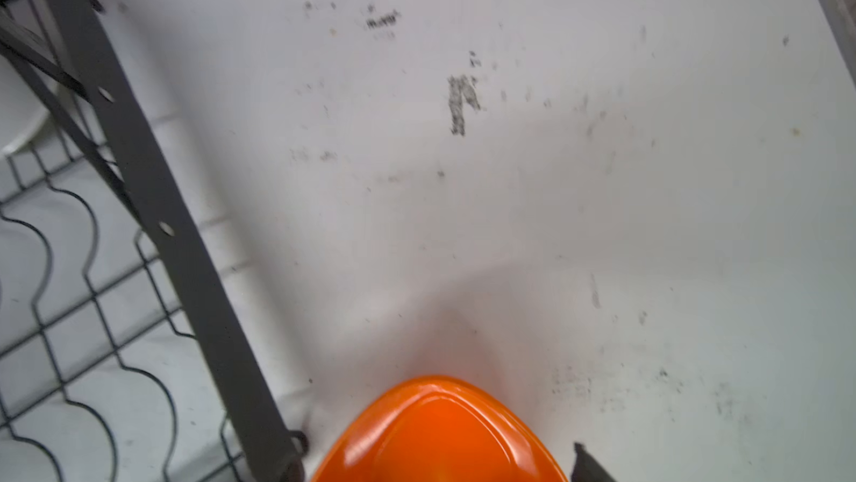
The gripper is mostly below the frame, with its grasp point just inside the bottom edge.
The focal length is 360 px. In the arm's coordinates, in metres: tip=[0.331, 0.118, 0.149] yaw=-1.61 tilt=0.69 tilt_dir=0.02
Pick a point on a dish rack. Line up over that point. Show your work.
Dish rack: at (104, 479)
Spot straight below the gripper: (443, 402)
Gap right in the picture ≈ -0.201 m
Gap up in the picture ≈ -0.038 m
Picture right, in the arm's axes = (cos(yaw), sin(yaw)) = (cos(-1.61), sin(-1.61)) = (-0.039, -0.999)
Picture up, in the arm's axes = (-sin(yaw), cos(yaw)) = (0.999, -0.039)
Move = gap right × picture right + gap up × picture up = -0.201 × (-0.039, -0.999) + (-0.038) × (0.999, -0.039) = (-0.030, 0.202) m
Goal = tip + move = (0.331, 0.118) + (-0.030, 0.202) = (0.301, 0.320) m
Length of the move = √((-0.030)² + 0.202²) = 0.204 m
Already lined up (within 0.02 m)? 0.204 ≥ 0.02, so no
